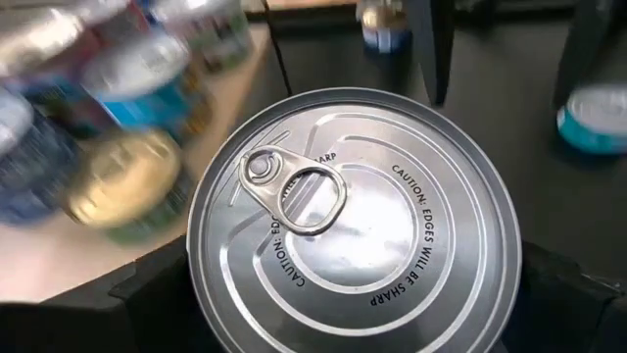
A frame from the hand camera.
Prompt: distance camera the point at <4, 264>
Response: Approx. 0.234 meters

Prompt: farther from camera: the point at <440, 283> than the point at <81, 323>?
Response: Yes

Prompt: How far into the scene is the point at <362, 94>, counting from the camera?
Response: Approx. 0.094 meters

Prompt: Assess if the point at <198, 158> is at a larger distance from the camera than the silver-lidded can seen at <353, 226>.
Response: Yes

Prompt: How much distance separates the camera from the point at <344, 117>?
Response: Approx. 0.092 meters

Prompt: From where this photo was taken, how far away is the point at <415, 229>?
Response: Approx. 0.078 meters

